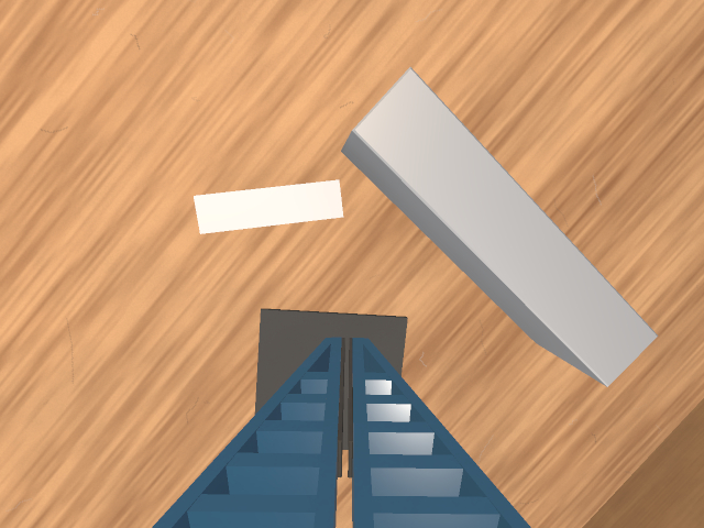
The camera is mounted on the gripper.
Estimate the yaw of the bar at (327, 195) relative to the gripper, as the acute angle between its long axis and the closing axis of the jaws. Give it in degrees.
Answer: 7
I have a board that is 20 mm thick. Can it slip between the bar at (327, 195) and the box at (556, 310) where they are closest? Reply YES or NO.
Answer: NO
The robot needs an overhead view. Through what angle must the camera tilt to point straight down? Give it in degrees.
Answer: 11
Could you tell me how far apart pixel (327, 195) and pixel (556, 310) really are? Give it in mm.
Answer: 114
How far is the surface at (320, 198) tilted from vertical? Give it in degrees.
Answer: 90
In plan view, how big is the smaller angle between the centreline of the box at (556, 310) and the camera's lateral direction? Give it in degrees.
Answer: 43
